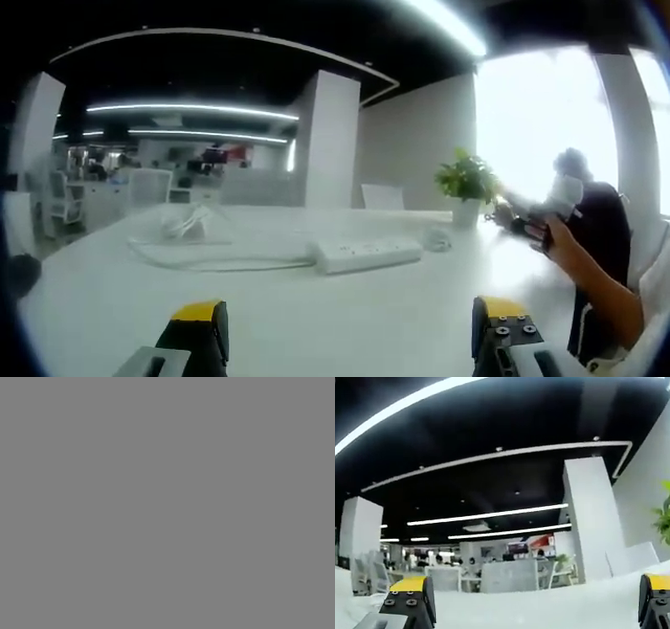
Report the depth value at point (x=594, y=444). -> 7.8 feet
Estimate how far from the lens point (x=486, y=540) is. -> 16.3 feet
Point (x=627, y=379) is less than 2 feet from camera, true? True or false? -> false
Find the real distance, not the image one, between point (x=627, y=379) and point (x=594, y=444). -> 4.0 feet
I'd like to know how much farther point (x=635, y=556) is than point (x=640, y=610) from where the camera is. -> 3.1 feet
